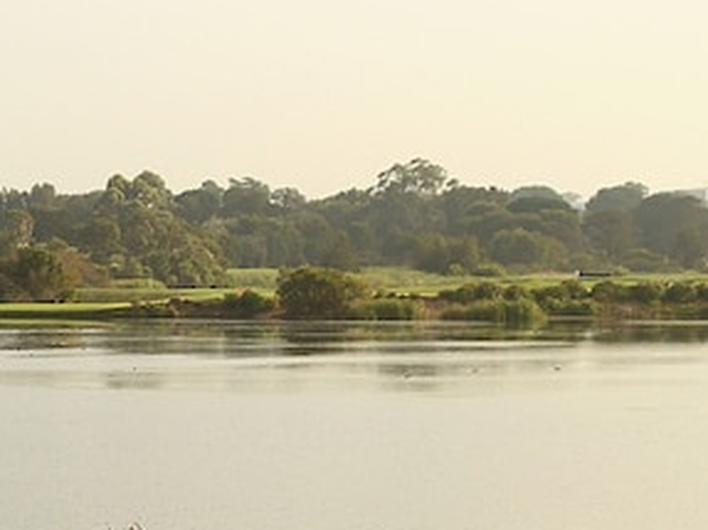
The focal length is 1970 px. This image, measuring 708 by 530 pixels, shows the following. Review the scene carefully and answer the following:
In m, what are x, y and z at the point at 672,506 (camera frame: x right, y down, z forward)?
(3.72, 2.83, 22.78)

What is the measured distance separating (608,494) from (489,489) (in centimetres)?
157

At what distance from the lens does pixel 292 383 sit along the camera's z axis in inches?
1865

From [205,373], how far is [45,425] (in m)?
16.4

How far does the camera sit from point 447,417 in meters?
36.5

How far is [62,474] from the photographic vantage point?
89.4 ft

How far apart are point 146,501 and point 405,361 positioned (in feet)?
113

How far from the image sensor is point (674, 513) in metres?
22.0

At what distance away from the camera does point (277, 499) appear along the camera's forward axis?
78.7 ft

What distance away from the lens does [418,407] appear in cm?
3905

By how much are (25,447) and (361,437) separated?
5410mm

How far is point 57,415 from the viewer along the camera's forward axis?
37870 mm

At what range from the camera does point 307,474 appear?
26770mm

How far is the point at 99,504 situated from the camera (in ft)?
78.1

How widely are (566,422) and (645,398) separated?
24.3 feet

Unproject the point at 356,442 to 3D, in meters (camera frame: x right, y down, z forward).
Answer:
(0.04, 2.86, 31.63)

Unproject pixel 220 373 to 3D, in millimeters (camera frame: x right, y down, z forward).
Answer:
(-3465, 2847, 51733)

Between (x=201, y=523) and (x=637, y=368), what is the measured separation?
112 feet
